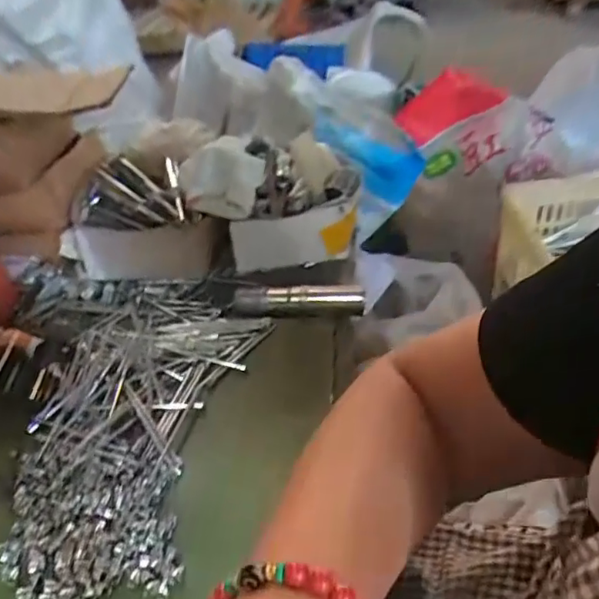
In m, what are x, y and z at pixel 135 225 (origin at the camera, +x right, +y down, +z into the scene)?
(-0.157, -0.071, 0.543)

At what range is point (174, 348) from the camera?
1.583 ft

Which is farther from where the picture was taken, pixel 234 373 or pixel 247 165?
pixel 247 165

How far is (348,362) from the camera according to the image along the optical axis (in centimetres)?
50.2

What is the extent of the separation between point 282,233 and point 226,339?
132 millimetres

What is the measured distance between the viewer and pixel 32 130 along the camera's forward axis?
51.5 centimetres

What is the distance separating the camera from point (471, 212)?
3.830ft

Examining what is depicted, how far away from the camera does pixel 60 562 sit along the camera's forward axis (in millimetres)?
352

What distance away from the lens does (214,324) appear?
51.4 cm

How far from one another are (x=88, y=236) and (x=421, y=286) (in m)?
0.67

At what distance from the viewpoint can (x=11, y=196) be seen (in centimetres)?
55.6

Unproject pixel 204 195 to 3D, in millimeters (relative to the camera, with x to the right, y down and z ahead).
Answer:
(-92, -101, 552)

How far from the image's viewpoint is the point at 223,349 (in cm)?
49.2

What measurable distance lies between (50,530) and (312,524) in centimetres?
19.1

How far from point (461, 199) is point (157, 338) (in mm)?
817

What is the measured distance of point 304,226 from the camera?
1.867 ft

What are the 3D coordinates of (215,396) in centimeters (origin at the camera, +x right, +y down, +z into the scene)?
(-6.8, 7.8, 46.1)

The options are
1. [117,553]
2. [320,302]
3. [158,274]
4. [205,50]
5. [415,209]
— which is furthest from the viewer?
[205,50]

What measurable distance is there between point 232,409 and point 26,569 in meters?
0.17

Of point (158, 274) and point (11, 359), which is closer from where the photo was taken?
point (11, 359)

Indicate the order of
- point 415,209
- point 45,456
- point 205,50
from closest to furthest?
1. point 45,456
2. point 415,209
3. point 205,50

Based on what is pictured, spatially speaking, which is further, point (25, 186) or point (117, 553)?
point (25, 186)

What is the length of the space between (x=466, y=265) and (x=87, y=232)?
89.0 centimetres
